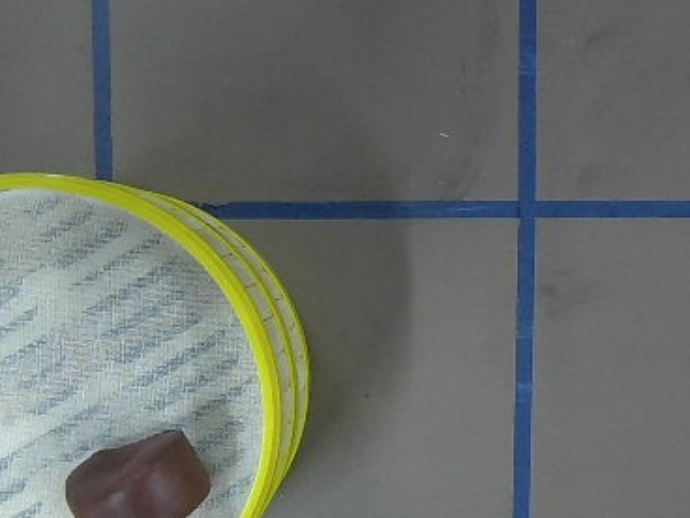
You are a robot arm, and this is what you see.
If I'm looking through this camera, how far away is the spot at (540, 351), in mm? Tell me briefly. The distance between the lens and the spot at (540, 351) is 496 millimetres.
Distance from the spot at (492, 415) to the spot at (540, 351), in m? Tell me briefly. The distance of the spot at (540, 351) from the spot at (492, 415) is about 0.047 metres.
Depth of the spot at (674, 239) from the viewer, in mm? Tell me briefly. In this image, the depth of the spot at (674, 239) is roughly 486 millimetres.
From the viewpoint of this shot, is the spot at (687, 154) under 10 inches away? no
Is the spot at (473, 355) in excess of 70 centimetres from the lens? no
